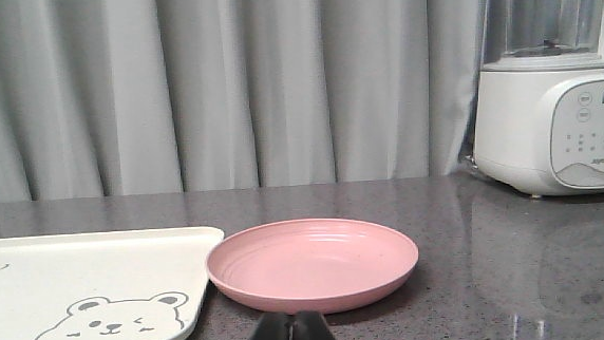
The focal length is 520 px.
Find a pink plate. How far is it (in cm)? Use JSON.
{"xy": [324, 265], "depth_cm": 50.8}
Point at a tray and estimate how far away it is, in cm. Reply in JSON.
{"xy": [79, 297], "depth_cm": 47.9}
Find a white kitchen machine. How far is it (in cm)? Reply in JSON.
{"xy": [553, 86], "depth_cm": 63.1}
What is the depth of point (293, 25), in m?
0.80
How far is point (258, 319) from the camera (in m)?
0.42
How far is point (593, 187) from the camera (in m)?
0.66
